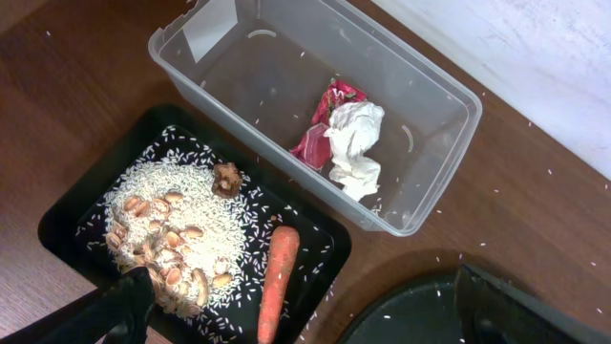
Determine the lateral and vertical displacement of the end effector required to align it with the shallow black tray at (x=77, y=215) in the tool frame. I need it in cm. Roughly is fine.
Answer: 25 centimetres to the left / 12 centimetres down
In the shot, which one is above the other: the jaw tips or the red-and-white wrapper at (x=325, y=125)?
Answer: the red-and-white wrapper at (x=325, y=125)
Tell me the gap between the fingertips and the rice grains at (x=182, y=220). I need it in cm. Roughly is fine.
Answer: 29 centimetres
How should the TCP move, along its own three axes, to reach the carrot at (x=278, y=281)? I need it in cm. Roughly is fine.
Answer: 3 centimetres to the left / 17 centimetres down / 17 centimetres forward
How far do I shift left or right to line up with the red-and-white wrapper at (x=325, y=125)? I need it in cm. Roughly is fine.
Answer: 2 centimetres to the right
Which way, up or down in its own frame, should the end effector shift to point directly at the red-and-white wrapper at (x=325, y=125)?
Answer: down
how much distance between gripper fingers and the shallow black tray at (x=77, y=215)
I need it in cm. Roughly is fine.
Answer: 34 centimetres
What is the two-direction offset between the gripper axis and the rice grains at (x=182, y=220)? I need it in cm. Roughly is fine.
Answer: 14 centimetres to the left / 13 centimetres down
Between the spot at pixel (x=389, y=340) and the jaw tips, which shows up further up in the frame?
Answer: the jaw tips
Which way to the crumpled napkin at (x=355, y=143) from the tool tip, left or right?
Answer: right
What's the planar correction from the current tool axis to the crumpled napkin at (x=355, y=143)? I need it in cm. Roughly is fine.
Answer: 6 centimetres to the right / 7 centimetres down
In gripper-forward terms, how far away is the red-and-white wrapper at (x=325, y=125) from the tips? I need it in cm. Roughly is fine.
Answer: 31 centimetres
